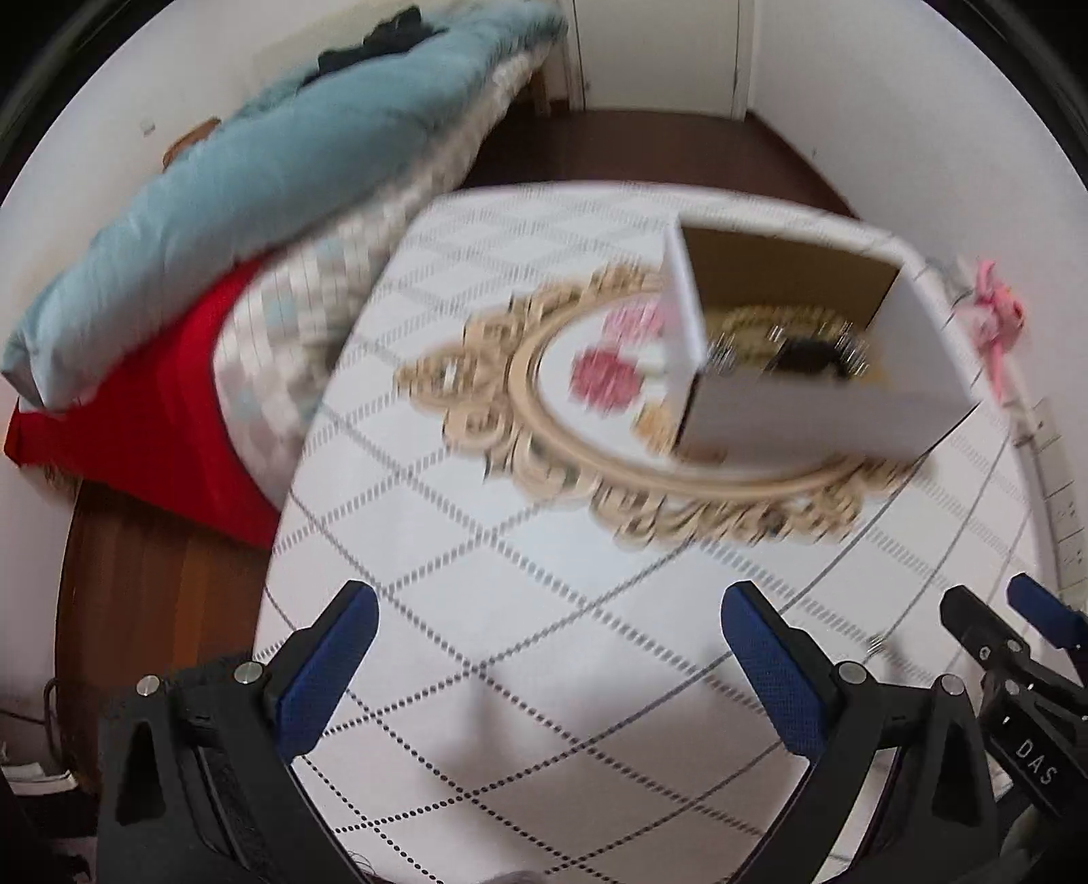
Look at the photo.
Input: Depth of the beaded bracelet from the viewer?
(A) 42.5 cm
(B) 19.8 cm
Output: (B) 19.8 cm
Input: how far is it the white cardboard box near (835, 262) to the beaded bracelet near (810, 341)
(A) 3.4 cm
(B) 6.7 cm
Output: (B) 6.7 cm
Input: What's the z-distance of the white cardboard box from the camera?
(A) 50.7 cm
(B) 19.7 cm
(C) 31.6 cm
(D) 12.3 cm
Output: (B) 19.7 cm
